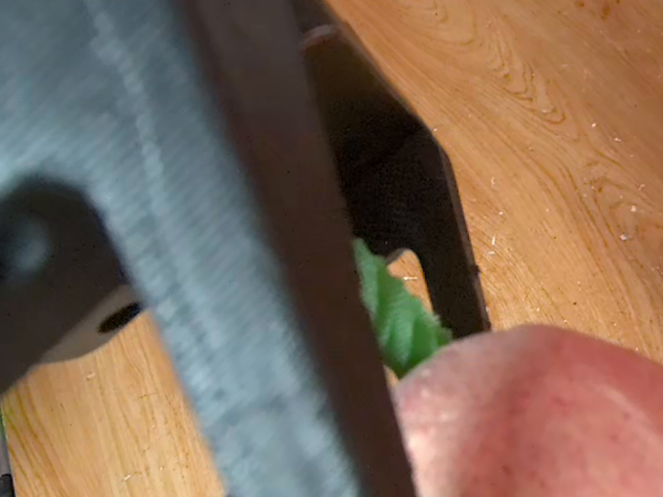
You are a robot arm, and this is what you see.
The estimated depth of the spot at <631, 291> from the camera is 32.2 centimetres.
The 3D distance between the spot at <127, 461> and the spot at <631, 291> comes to 30.0 centimetres.
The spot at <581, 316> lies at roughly 32.8 centimetres from the camera.
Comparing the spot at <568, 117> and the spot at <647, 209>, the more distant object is the spot at <568, 117>.
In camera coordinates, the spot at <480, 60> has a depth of 45.5 centimetres.
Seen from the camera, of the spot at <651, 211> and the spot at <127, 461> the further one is the spot at <127, 461>.
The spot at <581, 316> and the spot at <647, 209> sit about 7.3 centimetres from each other.
